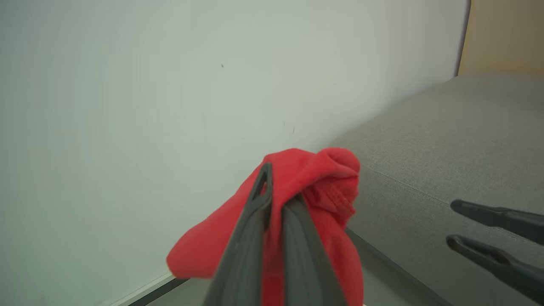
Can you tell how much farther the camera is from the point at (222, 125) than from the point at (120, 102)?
about 13.7 cm
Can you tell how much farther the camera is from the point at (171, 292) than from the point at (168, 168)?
about 9.6 cm
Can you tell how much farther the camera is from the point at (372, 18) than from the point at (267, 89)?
about 10.8 cm
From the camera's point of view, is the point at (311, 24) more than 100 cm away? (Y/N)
N
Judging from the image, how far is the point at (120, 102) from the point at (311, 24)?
about 54.9 cm
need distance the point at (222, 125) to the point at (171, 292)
about 54.0 cm
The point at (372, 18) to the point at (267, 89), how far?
about 48.2 cm
